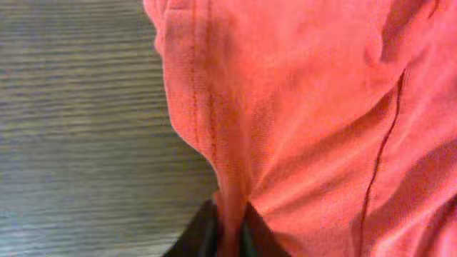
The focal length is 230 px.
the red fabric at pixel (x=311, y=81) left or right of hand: right
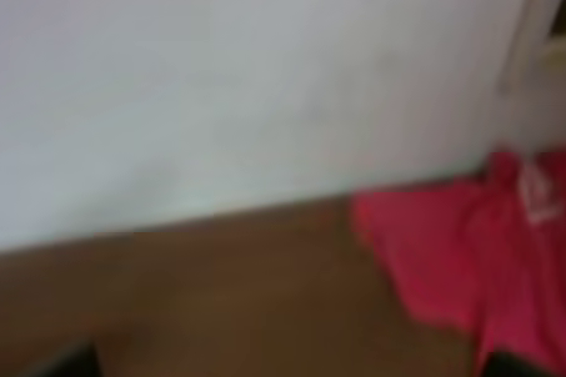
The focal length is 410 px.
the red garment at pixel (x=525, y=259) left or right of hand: right
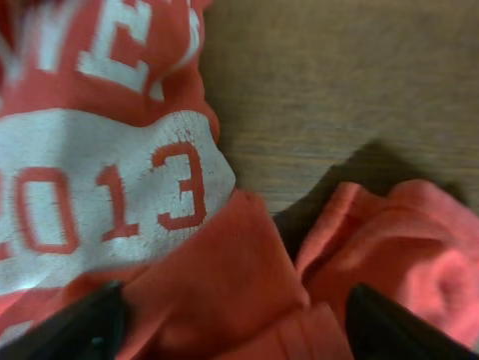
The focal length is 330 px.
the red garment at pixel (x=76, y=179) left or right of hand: left
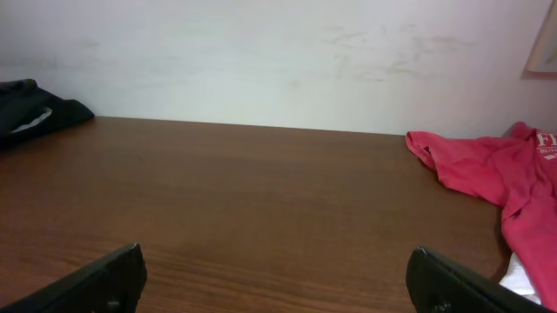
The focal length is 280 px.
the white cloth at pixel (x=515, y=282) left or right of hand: right
